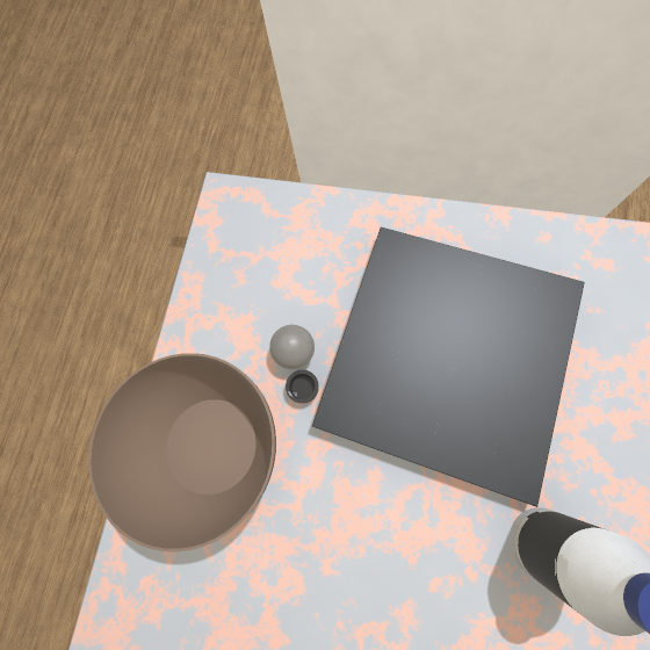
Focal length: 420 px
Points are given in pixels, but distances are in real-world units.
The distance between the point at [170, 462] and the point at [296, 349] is 16.8 cm.
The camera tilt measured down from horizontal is 74°.
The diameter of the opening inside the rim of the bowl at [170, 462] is 15.1 cm.
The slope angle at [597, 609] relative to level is 62°.
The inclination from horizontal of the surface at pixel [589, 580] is 62°.
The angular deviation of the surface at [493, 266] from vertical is 90°.
